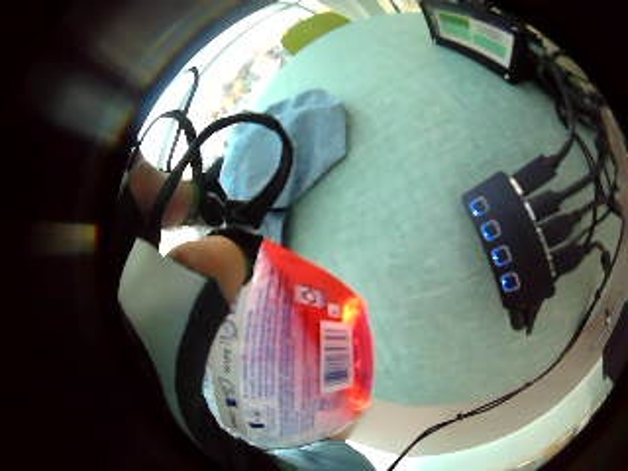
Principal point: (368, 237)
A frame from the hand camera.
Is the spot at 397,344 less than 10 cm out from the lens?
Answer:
nope
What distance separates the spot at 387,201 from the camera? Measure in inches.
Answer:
about 5.5 in
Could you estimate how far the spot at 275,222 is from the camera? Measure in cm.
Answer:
about 19.8 cm
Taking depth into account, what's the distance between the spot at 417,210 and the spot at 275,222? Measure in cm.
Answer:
about 18.1 cm
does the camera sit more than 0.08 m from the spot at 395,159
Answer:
yep
